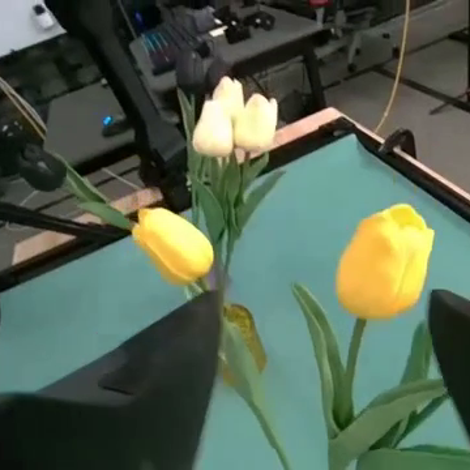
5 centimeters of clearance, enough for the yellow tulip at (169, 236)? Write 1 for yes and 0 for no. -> 1
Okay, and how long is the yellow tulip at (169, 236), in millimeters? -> around 45 millimeters
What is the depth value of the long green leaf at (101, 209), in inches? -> Roughly 17.9 inches from the viewpoint.
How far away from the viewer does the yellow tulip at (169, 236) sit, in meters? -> About 0.217 meters from the camera.
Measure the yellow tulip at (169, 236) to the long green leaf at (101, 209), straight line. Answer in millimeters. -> Roughly 280 millimeters.
